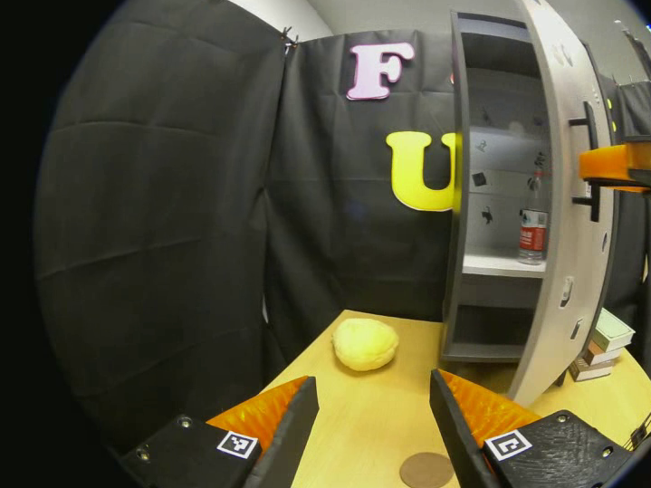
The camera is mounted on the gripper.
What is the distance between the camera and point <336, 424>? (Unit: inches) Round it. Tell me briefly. In this image, the depth of point <336, 424> is roughly 19 inches.
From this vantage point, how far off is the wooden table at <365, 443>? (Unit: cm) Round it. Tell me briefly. Measured from the camera, the wooden table at <365, 443> is 41 centimeters away.
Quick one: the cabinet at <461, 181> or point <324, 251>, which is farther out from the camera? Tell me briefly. Comparing the cabinet at <461, 181> and point <324, 251>, the more distant object is point <324, 251>.
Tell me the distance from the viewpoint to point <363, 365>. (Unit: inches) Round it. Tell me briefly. Looking through the camera, point <363, 365> is about 26 inches away.
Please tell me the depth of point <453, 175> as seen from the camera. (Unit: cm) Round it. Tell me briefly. Looking through the camera, point <453, 175> is about 90 centimeters away.
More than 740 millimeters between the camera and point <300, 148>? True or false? true
